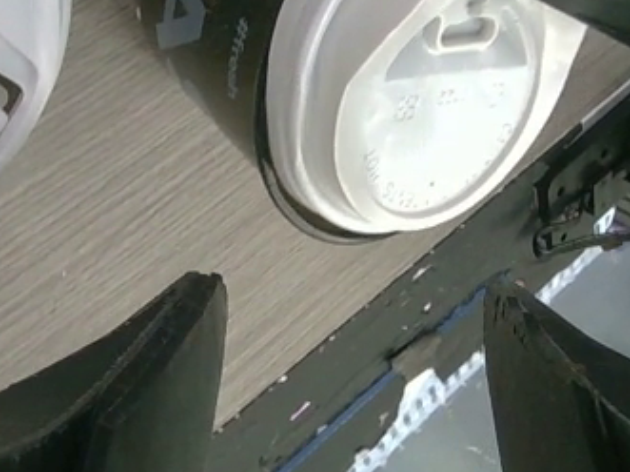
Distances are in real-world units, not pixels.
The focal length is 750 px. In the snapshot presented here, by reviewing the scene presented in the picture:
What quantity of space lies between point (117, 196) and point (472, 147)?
0.428 ft

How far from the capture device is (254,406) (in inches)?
14.14

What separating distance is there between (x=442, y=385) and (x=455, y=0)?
0.338 m

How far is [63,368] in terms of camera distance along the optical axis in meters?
0.098

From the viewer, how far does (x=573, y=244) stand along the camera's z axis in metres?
0.438

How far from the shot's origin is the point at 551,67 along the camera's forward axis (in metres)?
0.186

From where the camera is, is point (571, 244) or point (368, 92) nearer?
point (368, 92)

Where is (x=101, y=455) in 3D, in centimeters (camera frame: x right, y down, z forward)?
(-2.2, 2.3, 8.1)

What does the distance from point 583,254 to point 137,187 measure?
0.340 m

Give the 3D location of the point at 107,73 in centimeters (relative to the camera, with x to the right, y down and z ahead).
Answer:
(-6.4, -5.1, 23.5)

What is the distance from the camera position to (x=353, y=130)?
153 millimetres

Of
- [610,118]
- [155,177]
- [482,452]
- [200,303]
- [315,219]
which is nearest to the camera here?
[200,303]

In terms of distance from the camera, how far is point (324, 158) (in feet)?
0.509

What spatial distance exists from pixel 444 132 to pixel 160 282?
150 millimetres

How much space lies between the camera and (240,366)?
340 millimetres

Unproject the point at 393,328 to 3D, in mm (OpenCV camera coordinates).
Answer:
(42, 49, 400)

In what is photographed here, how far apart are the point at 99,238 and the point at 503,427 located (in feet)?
0.577

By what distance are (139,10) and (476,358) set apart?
31.9cm

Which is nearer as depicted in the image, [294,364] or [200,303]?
[200,303]

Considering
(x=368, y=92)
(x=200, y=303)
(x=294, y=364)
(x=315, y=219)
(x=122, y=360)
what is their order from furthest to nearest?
(x=294, y=364) → (x=315, y=219) → (x=368, y=92) → (x=200, y=303) → (x=122, y=360)

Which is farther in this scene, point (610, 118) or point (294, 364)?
point (610, 118)

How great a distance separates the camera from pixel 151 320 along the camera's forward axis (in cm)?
11.7

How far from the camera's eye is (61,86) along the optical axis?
0.228 m
